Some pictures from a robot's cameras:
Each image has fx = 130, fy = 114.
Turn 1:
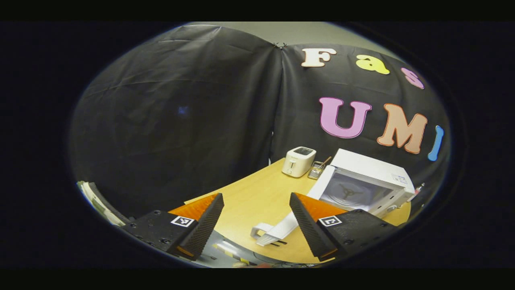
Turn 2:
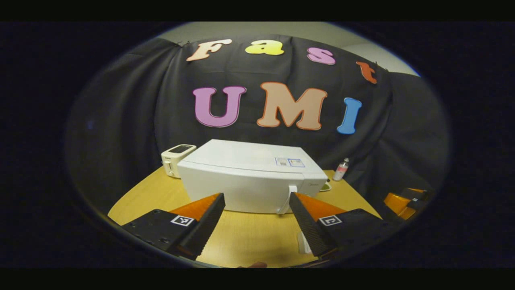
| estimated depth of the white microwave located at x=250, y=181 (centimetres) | 30.2 |
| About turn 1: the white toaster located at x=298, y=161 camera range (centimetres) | 61.6 |
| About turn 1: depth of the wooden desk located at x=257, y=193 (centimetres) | 51.8 |
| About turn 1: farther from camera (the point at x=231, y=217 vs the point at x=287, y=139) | point at x=287, y=139 |
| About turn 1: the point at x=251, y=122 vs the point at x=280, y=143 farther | point at x=280, y=143 |
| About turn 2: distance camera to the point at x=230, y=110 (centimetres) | 62.7 |
